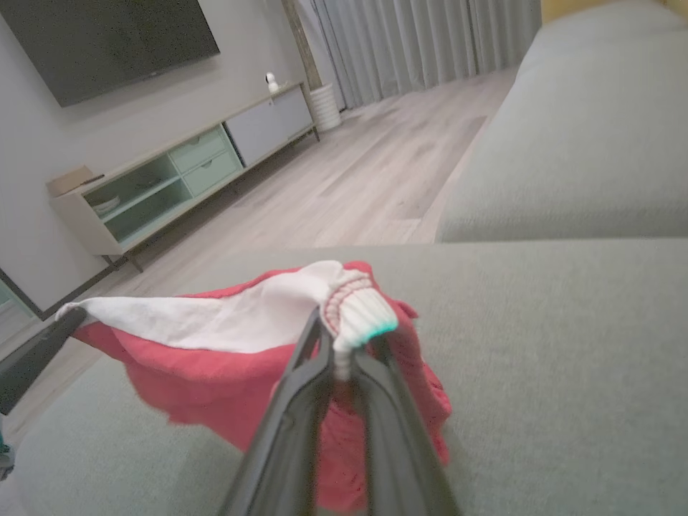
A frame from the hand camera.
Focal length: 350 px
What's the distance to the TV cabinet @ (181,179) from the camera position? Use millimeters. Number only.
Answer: 2159
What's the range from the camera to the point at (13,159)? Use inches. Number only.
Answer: 68.9
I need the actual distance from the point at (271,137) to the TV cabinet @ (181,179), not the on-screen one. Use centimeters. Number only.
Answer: 84.8
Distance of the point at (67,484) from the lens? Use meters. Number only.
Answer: 0.360
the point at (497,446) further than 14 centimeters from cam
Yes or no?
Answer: yes
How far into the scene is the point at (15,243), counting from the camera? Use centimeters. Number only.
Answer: 175.4
